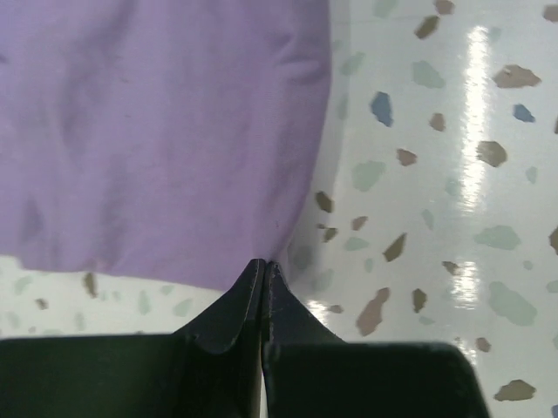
The cloth at pixel x=157, y=131 to the point at x=311, y=258, how far? Reply in plain English. -> Around 0.120 metres, point to point.
please estimate depth for the cloth at pixel x=157, y=131
Reply in plain English. -> Around 0.205 metres.
What is the distance between the camera and the point at x=311, y=258? Reply in plain English. -> Roughly 0.201 metres from the viewpoint.
The point at x=24, y=90 vs the point at x=411, y=249, which is nearer the lens? Reply in plain English. -> The point at x=411, y=249 sits closer.
